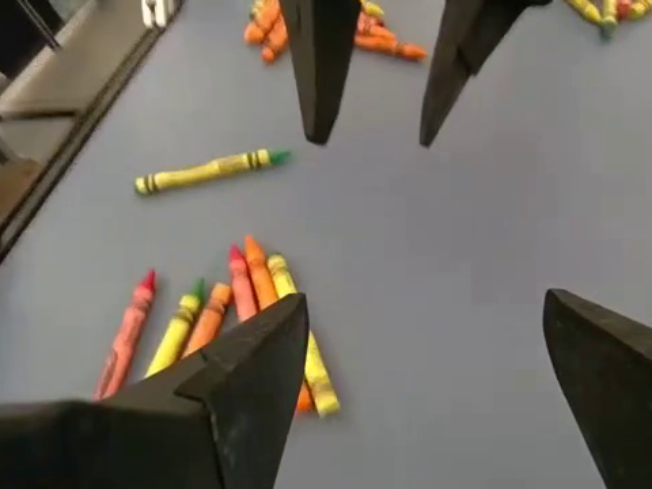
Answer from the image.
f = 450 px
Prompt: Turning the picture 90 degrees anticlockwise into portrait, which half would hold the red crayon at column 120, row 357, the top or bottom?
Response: bottom

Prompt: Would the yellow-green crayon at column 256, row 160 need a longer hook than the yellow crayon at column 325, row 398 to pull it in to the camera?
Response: yes

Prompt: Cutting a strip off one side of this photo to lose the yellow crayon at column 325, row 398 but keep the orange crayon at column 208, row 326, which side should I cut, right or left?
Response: right

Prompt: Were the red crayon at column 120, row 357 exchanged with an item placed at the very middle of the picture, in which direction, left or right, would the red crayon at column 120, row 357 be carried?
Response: right

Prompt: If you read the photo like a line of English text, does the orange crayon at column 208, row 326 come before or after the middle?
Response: before

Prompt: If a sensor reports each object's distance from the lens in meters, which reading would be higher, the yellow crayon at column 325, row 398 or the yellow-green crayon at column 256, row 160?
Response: the yellow-green crayon

